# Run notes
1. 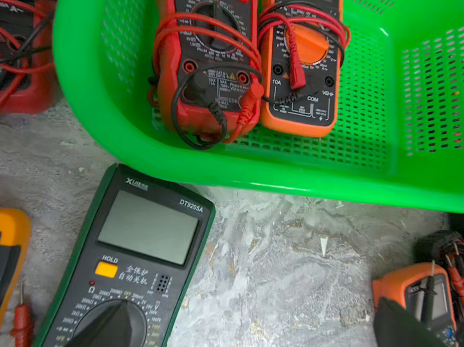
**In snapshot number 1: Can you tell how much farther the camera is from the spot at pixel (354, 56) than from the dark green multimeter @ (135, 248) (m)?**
0.115m

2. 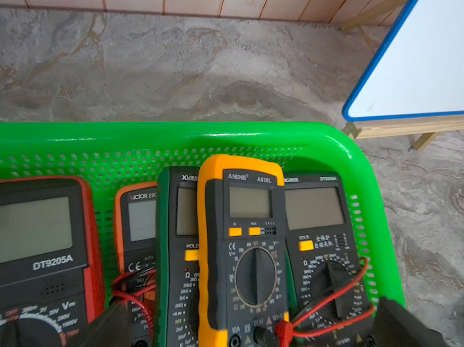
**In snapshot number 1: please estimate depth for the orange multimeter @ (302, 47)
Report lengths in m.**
0.230m

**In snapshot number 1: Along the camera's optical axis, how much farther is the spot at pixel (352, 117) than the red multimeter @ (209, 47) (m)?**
0.113m

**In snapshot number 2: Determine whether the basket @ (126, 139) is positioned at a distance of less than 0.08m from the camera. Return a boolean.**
false

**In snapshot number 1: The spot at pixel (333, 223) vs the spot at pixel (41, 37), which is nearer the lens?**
the spot at pixel (41, 37)

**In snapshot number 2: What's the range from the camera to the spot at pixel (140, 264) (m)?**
0.223m

